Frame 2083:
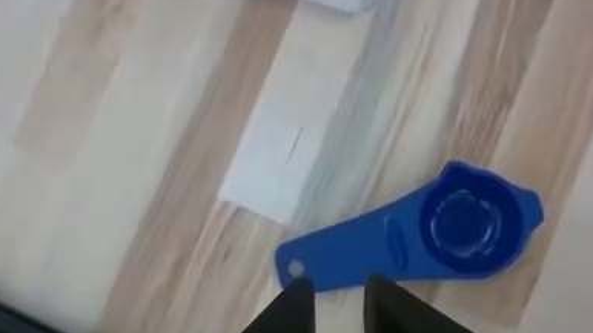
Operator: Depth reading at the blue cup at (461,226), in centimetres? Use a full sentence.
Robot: From where the picture was taken, the blue cup at (461,226) is about 24.8 centimeters away.
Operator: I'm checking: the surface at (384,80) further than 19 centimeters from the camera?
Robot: yep
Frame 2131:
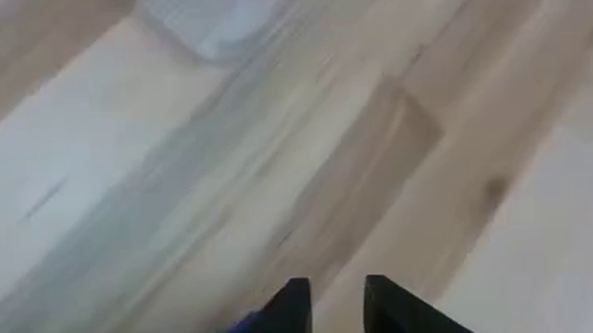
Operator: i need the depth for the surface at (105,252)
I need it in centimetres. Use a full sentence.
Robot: The distance from the camera to the surface at (105,252) is 17.4 centimeters.
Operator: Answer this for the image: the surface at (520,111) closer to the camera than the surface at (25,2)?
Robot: nope
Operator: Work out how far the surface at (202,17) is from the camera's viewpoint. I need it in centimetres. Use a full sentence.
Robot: Judging by eye, the surface at (202,17) is 20.9 centimeters from the camera.
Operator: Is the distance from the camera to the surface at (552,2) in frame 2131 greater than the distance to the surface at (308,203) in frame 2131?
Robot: yep
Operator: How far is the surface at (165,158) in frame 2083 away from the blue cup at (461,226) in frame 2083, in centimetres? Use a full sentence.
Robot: Between the surface at (165,158) in frame 2083 and the blue cup at (461,226) in frame 2083, the distance is 16.7 centimeters.
